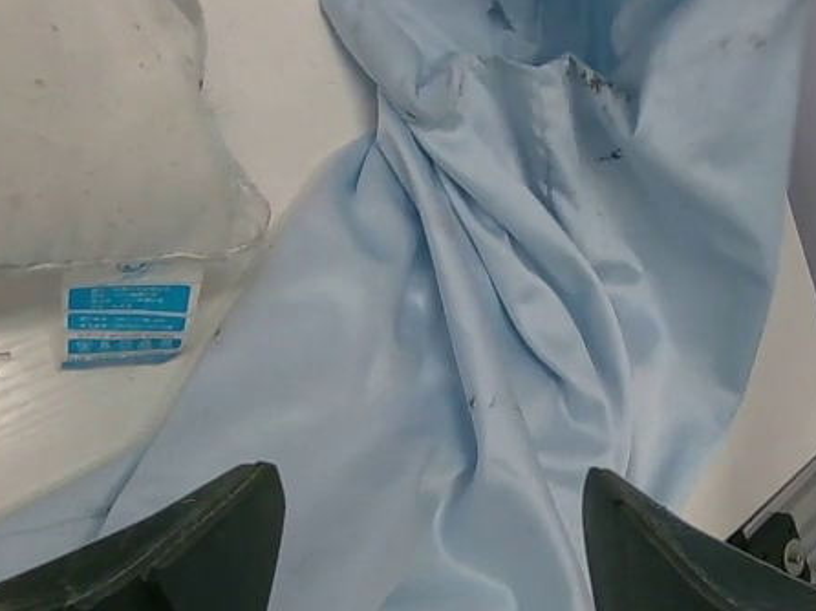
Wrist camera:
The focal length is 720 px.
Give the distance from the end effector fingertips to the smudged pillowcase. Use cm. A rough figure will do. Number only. 14
